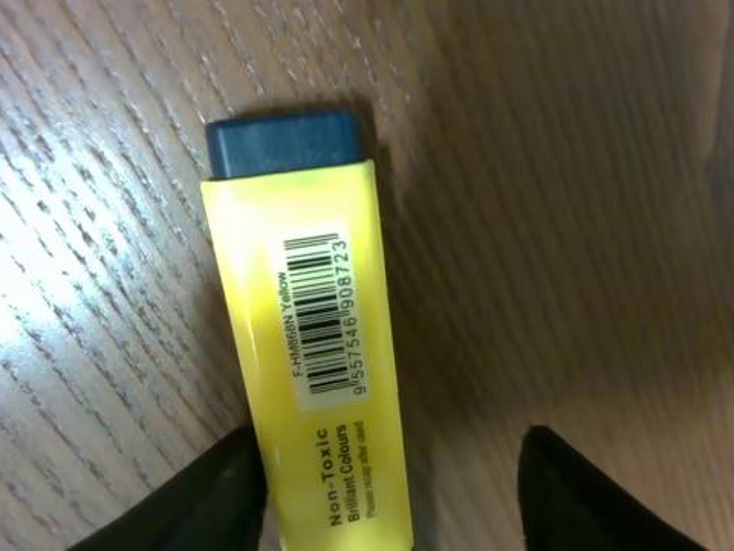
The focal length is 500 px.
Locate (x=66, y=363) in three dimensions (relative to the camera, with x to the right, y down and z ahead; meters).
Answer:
(-0.051, 0.015, 0.087)

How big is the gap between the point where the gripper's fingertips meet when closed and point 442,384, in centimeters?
1.8

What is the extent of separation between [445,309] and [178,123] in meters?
0.057

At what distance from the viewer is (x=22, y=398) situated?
8.7 cm

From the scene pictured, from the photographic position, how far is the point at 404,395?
3.97 inches

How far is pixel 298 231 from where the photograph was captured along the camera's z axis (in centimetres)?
7.2

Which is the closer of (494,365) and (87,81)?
(87,81)

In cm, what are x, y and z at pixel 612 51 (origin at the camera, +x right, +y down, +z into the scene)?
(4.4, -4.1, 8.7)

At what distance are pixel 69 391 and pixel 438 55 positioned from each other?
86 millimetres

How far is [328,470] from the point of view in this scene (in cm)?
8.4

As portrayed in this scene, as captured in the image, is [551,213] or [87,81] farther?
[551,213]

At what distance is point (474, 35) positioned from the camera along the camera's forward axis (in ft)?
0.271

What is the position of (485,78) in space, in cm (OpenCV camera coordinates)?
(2.1, -3.4, 8.5)

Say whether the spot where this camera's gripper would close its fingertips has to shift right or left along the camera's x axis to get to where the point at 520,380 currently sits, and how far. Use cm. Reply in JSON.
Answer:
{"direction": "right", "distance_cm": 3.0}

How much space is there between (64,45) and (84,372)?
2.06 inches

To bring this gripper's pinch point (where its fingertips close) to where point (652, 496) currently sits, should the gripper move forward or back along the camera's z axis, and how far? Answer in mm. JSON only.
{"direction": "forward", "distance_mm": 29}

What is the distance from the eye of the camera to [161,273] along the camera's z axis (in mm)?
85

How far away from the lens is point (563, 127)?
90mm

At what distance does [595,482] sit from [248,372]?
0.053 metres

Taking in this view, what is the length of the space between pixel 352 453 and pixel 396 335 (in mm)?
24

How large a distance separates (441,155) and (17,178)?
2.64 inches

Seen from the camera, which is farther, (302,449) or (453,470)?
(453,470)

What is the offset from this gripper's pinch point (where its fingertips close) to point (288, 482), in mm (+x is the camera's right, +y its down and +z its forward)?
(-16, 1, -12)

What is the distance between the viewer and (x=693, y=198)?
100 millimetres

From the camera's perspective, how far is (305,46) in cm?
7.8
